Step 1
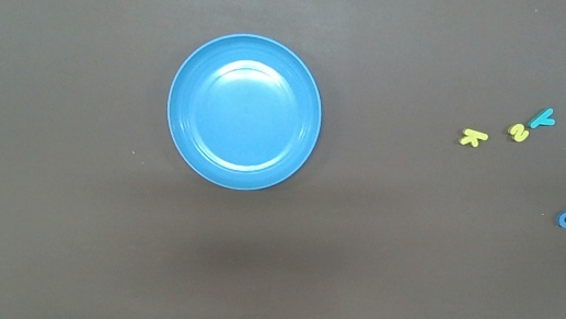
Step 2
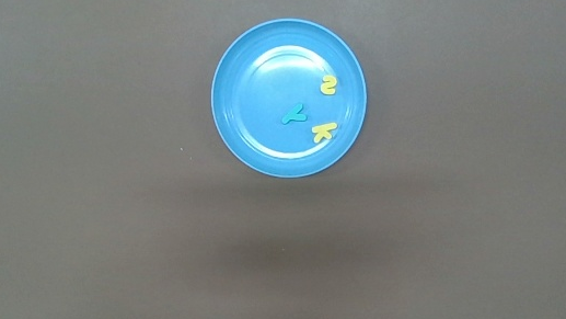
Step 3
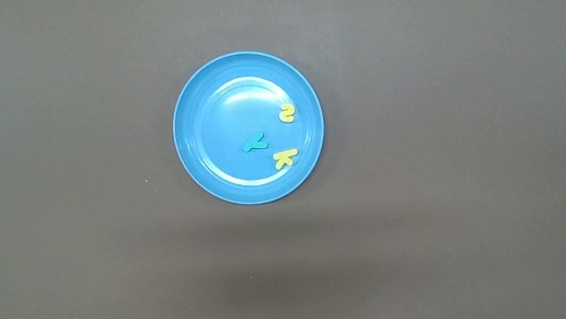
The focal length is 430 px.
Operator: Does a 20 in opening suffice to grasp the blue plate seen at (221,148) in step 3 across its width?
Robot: Yep.
